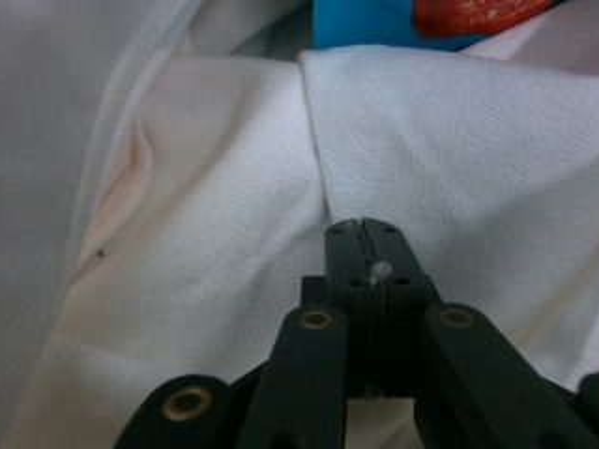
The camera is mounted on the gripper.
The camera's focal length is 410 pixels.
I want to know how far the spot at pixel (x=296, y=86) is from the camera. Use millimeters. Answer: Approx. 104 millimeters
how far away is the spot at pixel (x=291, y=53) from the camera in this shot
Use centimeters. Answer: Approx. 14.4 centimeters
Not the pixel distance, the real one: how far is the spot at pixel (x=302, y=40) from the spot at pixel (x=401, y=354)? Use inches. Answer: Approx. 4.5 inches
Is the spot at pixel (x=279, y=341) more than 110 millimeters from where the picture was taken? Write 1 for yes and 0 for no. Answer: 0
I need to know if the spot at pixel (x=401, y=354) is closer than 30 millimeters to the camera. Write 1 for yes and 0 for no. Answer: 0
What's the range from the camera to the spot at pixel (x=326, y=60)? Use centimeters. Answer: Approx. 10.5 centimeters
